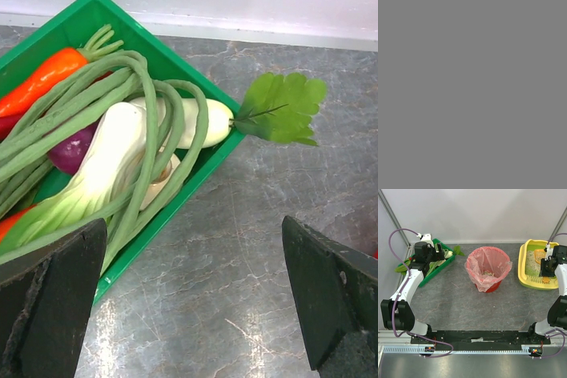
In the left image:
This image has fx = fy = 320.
(1) What forward advance puts the fingertips level with the green tray at (x=165, y=65)? Measure in cm.
Solution: 26.1
(2) The green tray at (x=165, y=65), relative to the gripper: left side or right side?
Solution: left
